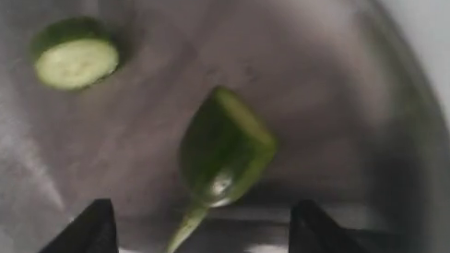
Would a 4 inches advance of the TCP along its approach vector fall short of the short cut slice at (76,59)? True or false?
False.
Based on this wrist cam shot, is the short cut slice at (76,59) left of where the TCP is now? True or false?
True.
